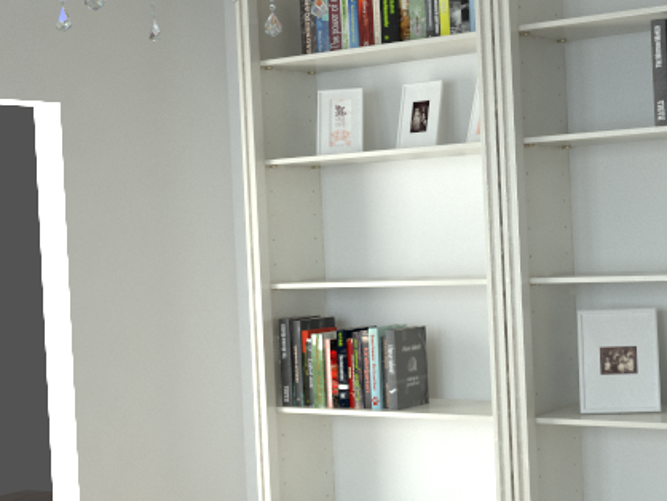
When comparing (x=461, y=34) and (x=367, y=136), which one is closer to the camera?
(x=461, y=34)

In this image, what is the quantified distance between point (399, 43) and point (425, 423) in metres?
1.28

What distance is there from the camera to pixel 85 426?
4577mm

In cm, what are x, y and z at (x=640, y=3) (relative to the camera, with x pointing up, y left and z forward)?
(74, -92, 421)

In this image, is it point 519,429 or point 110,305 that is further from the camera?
point 110,305

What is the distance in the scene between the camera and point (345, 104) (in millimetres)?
4698

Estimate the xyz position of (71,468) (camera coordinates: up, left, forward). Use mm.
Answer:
(-697, 837, 4563)

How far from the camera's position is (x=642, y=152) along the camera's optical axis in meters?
4.22

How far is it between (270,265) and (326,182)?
0.41 m

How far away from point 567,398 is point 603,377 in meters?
0.22

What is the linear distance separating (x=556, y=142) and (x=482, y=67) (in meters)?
0.31

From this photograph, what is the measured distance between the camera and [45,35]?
4.50m

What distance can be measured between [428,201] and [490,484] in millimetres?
949

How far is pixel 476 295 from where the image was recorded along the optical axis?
459 cm

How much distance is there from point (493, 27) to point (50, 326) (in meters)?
1.71

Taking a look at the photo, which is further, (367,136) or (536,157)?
(367,136)

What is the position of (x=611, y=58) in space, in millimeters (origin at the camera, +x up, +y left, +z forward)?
(585, -847, 4273)

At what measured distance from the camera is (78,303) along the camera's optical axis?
4.57 meters

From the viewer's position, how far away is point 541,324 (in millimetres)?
4194

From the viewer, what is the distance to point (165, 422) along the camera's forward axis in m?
4.87

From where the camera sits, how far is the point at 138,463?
4762mm
